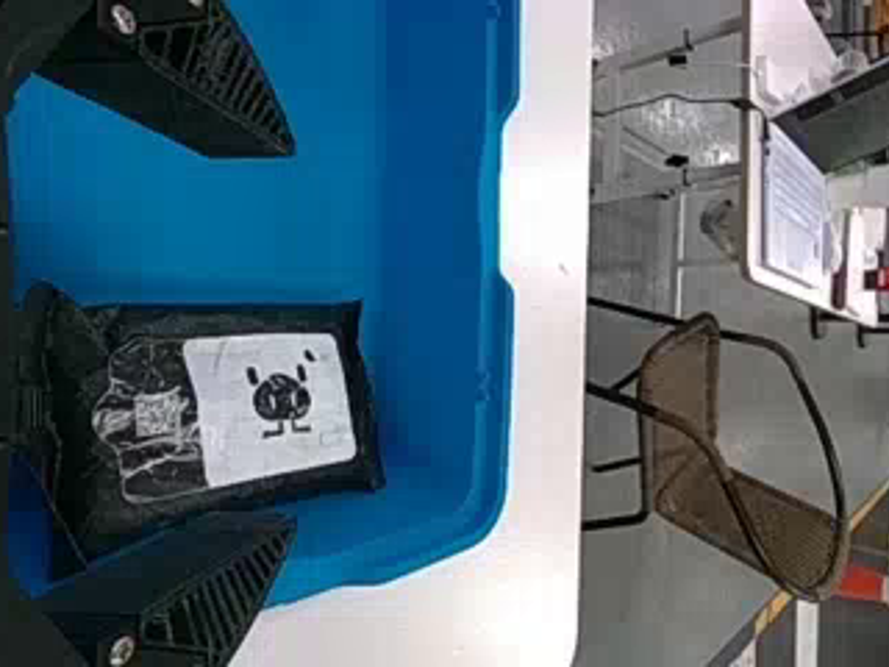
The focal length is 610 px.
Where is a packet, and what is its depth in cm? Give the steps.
Location: (218, 418)
Edge pixels: (47, 425), (366, 381)
Apparent size = √((366 − 47)² + (425 − 381)²) = 322 px
Physical size ≈ 11.6 cm
Distance from the camera = focal length × physical size / apparent size = 610 × 11.6 / 322 = 22.0 cm
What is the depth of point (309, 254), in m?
0.28
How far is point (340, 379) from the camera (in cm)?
26.2
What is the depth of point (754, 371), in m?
3.32
